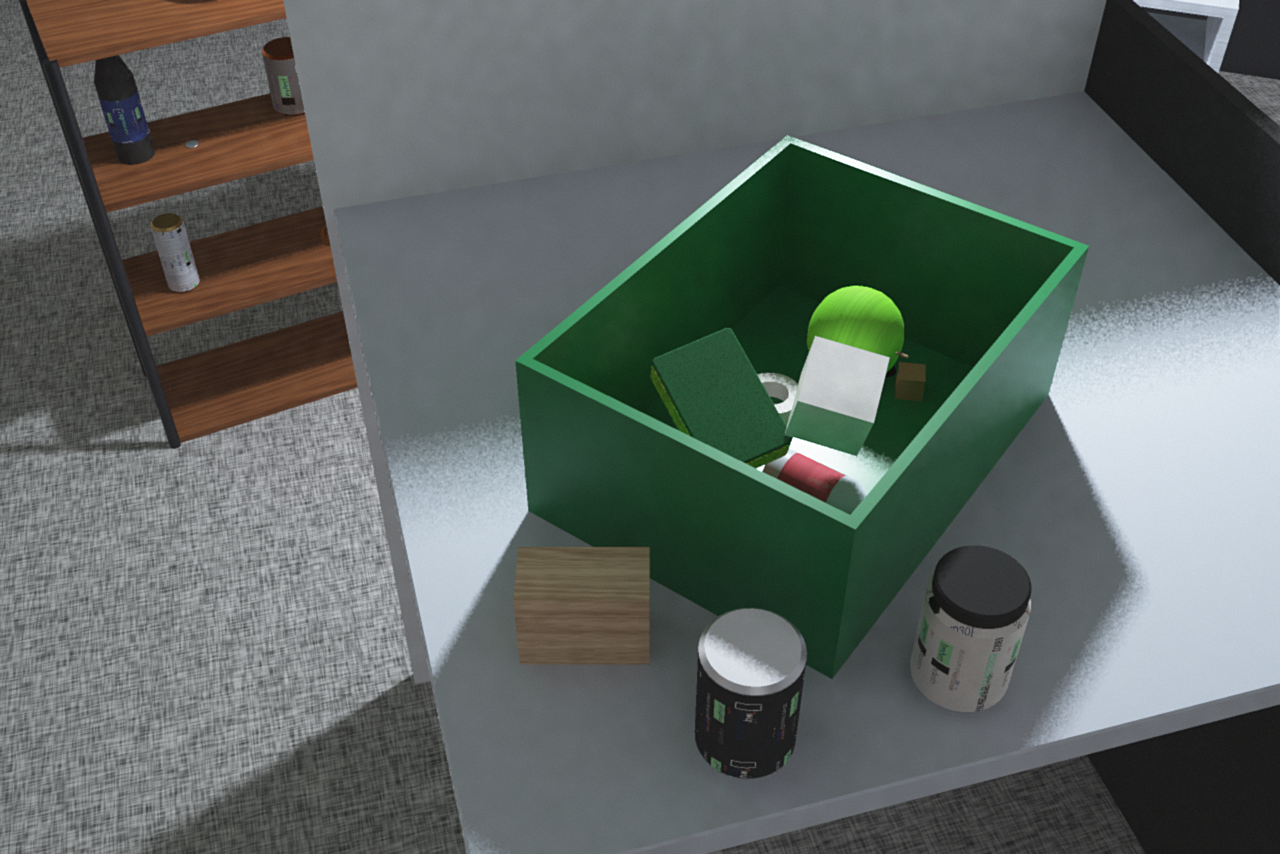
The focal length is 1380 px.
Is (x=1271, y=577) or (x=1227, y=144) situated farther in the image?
(x=1227, y=144)

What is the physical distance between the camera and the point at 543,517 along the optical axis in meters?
1.17

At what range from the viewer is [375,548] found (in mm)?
2306

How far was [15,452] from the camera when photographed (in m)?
2.48

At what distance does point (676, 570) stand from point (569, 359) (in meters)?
0.19

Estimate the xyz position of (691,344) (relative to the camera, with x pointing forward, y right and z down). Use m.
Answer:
(1.117, 0.042, -0.067)

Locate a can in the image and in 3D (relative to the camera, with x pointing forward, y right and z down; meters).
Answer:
(749, 692), at (0.917, 0.073, 0.176)

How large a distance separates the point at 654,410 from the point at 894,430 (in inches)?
8.61

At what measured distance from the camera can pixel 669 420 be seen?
49.59 inches

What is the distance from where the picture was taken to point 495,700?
1041 mm

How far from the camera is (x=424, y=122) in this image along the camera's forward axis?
147.0 centimetres

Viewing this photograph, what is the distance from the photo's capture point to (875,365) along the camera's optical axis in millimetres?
1055

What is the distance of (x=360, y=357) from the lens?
5.439ft

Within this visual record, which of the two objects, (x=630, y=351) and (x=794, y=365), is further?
(x=794, y=365)

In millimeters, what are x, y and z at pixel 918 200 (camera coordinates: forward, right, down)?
(1240, 250, -204)

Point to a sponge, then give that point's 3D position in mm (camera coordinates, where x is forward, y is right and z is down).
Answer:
(721, 399), at (1100, 65, -22)

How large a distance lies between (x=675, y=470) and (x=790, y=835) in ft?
3.48

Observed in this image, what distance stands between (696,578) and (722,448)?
0.343 ft
